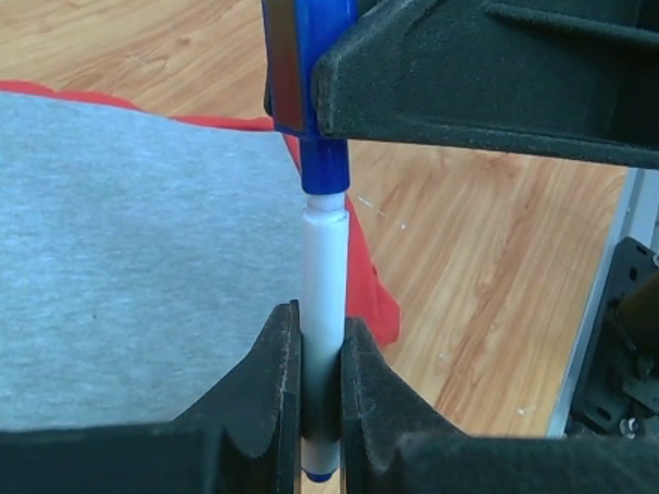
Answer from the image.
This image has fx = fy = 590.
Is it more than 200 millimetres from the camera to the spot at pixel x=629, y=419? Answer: Yes
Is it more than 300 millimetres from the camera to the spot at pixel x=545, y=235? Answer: Yes
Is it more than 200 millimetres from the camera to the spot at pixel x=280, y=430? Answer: No
